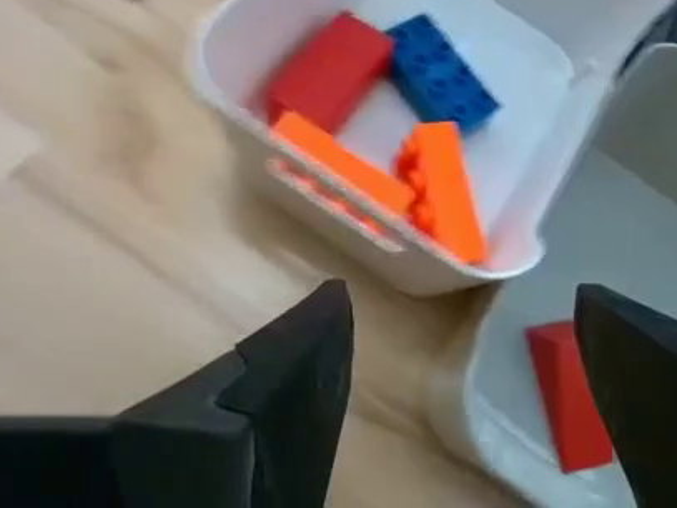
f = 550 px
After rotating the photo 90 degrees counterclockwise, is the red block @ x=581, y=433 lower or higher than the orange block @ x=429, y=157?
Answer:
Higher
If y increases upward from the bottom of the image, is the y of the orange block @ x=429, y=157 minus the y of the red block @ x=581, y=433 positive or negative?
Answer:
Positive
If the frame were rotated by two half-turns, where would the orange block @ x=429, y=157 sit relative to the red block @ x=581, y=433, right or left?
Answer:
Left
